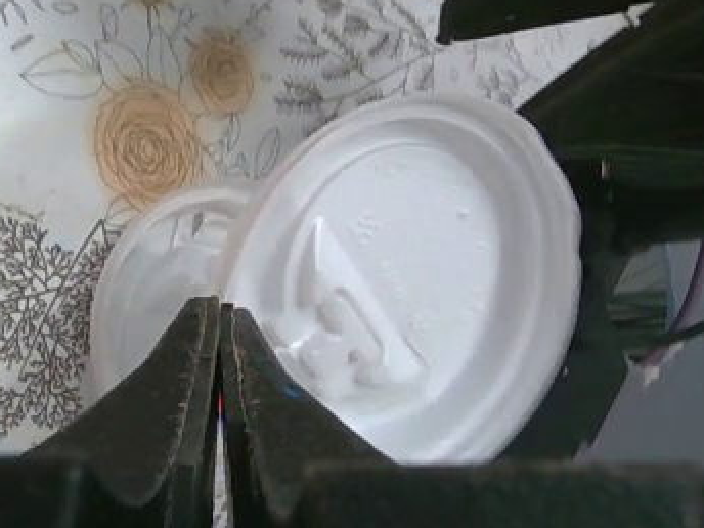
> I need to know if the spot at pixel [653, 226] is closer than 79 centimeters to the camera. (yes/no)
Yes
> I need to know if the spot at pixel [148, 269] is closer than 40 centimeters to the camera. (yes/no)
Yes
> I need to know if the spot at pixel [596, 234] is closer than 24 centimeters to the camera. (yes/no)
No
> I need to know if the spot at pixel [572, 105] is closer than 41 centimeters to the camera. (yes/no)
Yes
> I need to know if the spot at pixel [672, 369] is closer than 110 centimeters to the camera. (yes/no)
Yes
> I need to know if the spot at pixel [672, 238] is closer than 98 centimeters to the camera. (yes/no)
Yes
